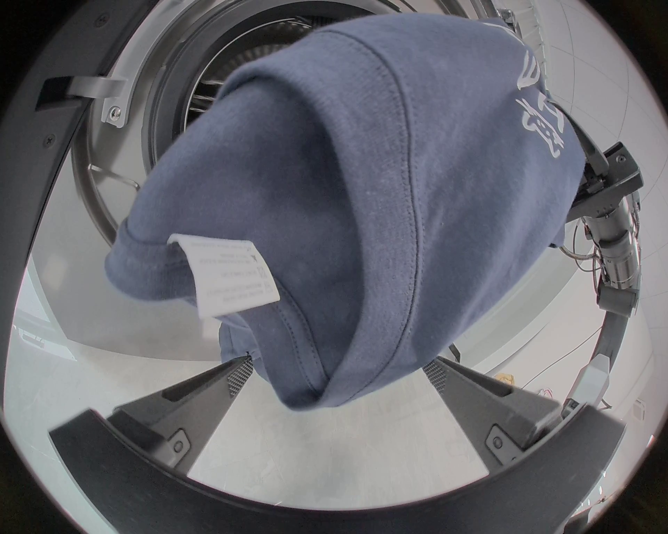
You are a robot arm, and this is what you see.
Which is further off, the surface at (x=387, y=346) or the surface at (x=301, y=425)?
surface at (x=301, y=425)
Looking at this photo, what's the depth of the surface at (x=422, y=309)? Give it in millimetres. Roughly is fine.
65
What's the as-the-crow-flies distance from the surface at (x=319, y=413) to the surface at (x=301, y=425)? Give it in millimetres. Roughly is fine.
71
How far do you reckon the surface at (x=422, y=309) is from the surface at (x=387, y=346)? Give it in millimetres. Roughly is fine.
20
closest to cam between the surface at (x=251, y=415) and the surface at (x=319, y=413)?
surface at (x=251, y=415)
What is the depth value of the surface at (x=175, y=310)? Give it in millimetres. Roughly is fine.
183
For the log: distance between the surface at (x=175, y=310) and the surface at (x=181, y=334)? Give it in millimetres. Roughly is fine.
74
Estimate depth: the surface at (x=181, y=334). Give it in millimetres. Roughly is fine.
221
